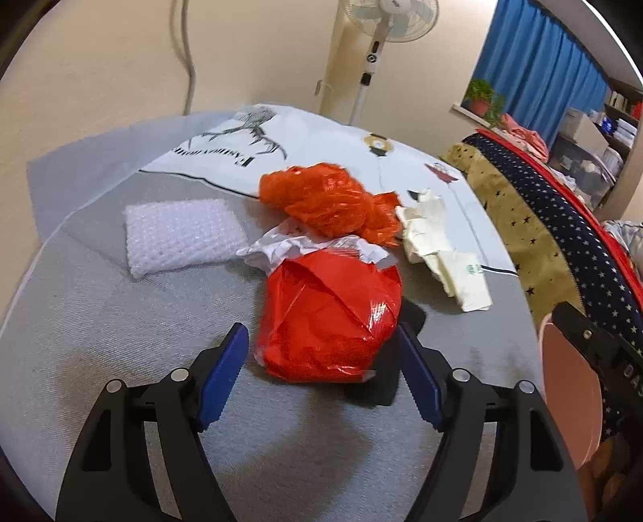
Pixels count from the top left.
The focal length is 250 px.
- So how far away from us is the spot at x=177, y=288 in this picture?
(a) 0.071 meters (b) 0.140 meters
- b
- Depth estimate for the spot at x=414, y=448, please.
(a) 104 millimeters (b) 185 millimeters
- a
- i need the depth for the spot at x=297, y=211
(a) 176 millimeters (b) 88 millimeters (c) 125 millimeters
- a
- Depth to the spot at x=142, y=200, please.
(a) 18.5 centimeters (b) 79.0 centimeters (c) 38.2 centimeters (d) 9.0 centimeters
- a
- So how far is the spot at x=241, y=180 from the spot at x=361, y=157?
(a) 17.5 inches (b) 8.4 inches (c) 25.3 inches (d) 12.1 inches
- b
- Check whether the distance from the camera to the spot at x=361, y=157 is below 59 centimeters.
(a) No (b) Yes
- b
